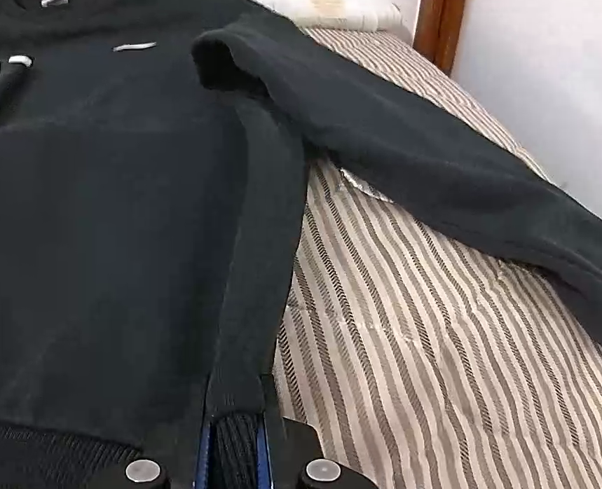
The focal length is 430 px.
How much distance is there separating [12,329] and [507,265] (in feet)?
0.794

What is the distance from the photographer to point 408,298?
0.192 metres

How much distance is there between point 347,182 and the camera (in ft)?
0.818

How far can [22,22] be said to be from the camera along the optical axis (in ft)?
1.337

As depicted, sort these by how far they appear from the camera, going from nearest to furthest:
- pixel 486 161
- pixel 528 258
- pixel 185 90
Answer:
1. pixel 528 258
2. pixel 486 161
3. pixel 185 90

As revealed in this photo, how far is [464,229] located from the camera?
21.9cm

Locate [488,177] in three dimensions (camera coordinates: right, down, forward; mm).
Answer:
(102, -37, 218)

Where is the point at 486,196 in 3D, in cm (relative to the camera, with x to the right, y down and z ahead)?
(9.9, -2.7, 21.7)

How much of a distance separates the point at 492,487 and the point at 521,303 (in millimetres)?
96

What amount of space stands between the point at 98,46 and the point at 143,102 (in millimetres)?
180

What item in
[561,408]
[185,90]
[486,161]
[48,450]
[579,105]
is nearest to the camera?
[48,450]

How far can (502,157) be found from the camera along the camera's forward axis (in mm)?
249

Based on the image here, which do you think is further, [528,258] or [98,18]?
[98,18]

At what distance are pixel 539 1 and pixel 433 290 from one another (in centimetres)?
45.0

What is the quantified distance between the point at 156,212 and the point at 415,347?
0.137 metres

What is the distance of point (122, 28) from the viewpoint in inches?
16.91

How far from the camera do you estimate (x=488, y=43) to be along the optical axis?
52.9cm

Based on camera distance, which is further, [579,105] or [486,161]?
[579,105]

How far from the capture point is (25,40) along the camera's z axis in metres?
0.402

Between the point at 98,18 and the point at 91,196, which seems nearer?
the point at 91,196

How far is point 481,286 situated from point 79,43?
0.464m

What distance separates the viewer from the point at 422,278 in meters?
0.202

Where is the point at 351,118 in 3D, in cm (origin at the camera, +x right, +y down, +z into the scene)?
(3.1, -7.5, 25.1)
